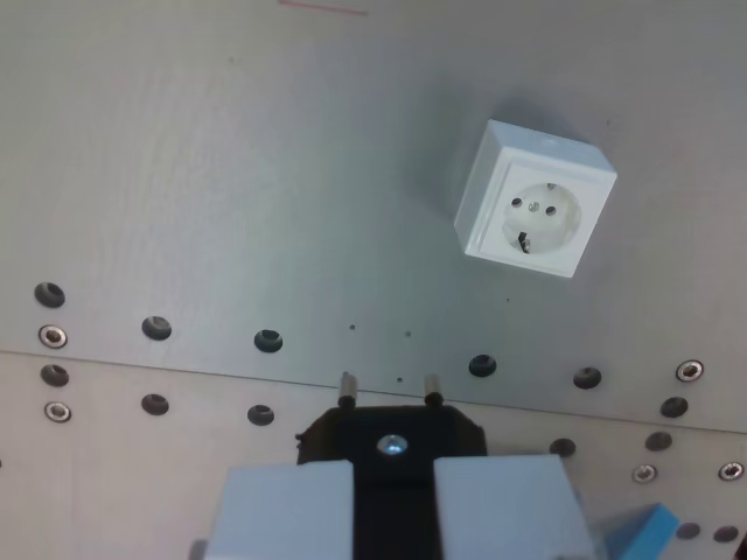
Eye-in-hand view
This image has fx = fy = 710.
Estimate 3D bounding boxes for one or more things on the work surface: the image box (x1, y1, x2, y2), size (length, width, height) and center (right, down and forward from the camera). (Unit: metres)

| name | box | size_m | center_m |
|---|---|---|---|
| white power socket | [455, 120, 617, 278] | [0.062, 0.061, 0.052] | [0.083, -0.046, 0.381] |

